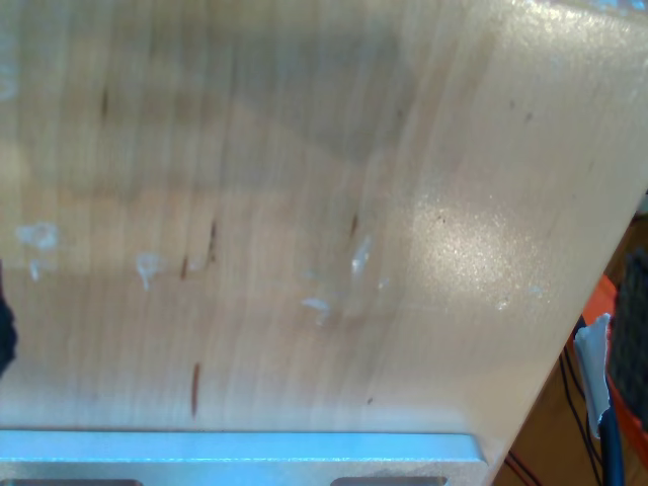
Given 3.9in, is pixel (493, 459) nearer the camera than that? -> Nope
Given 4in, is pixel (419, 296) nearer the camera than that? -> Nope
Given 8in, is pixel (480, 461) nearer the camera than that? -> Yep
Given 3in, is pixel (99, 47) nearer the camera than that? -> Nope
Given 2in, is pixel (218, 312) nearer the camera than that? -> Nope
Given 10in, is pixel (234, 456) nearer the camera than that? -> Yep
